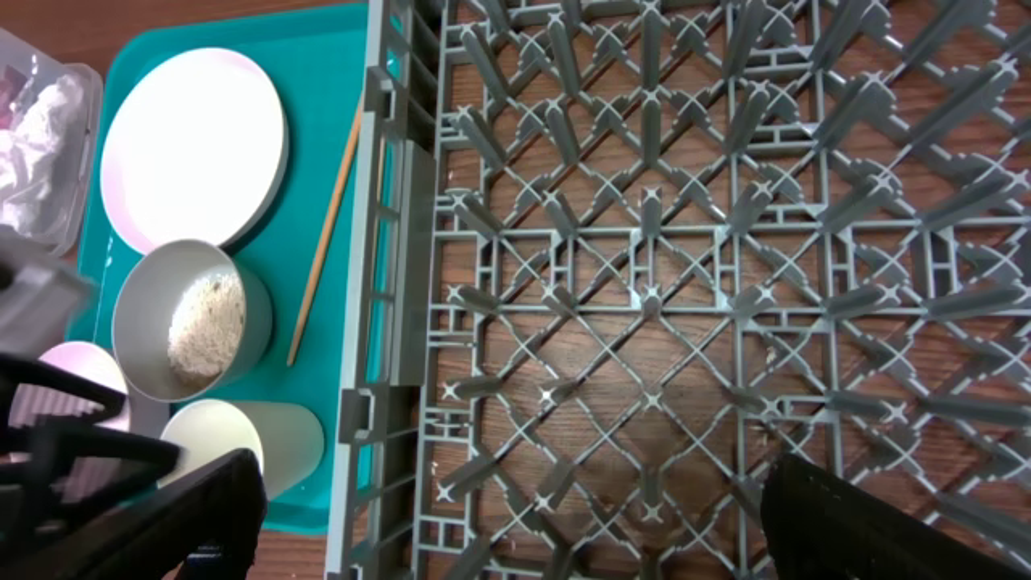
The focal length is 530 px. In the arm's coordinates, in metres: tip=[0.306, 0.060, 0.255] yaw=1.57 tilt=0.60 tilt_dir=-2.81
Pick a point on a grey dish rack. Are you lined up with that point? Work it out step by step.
Grey dish rack: at (677, 290)
Where the gripper would land, going straight down: (599, 394)
Gap right in the picture ≈ 0.051 m
Gap up in the picture ≈ 0.067 m
Picture right, in the arm's axes = (cos(yaw), sin(yaw)) = (cos(1.57), sin(1.57)) = (0.001, 1.000)
Picture up, in the arm's axes = (-sin(yaw), cos(yaw)) = (-1.000, 0.001)
Move = gap right · picture right + gap up · picture up = 0.051 · (0.001, 1.000) + 0.067 · (-1.000, 0.001) = (-0.067, 0.051) m
New position = tip + move = (0.306, 0.060) + (-0.067, 0.051) = (0.239, 0.111) m
Distance to move = √((-0.067)² + 0.051²) = 0.084 m
Lined up (within 0.02 m)? 0.084 ≥ 0.02, so no
